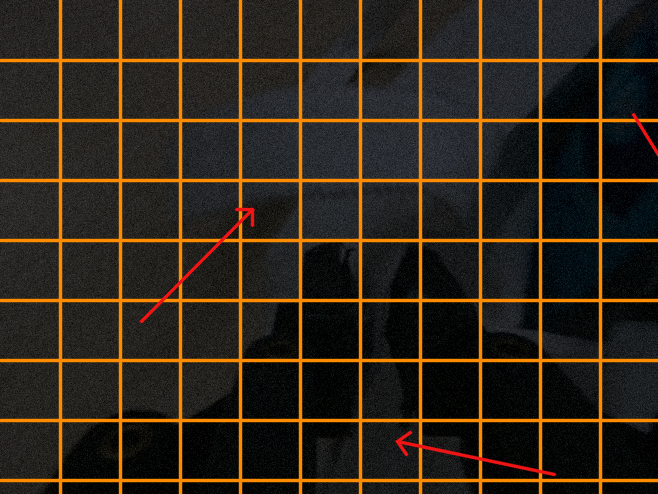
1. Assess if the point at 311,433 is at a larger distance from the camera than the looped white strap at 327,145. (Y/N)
N
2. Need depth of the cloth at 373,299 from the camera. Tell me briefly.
9.5 cm, roughly.
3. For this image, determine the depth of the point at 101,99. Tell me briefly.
Approximately 25.1 cm.
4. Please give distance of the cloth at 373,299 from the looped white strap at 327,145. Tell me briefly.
Roughly 3.3 cm.
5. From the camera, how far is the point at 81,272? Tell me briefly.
Roughly 18.9 cm from the viewpoint.
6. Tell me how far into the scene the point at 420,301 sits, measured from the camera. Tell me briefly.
8.1 cm, roughly.
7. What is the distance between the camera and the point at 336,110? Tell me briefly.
8.5 cm from the camera.
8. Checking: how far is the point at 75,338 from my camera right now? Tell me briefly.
That's 17.3 cm.
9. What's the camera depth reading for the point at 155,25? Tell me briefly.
Maybe 29.6 cm.
